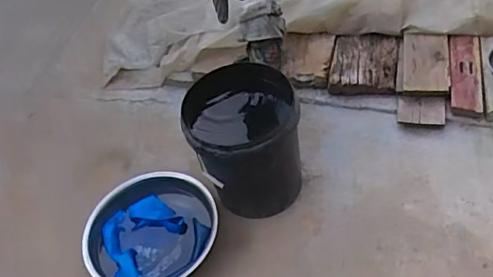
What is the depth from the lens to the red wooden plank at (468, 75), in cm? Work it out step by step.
Edges: (465, 35), (467, 115)
Real span across the line of sight: about 25.6 cm
Apparent span = sqrt((467 - 465)^2 + (115 - 35)^2) = 80 px
Focal length: about 510 px
Distance = focal length * real span / apparent span = 510 * 25.6 / 80 = 163.2 cm
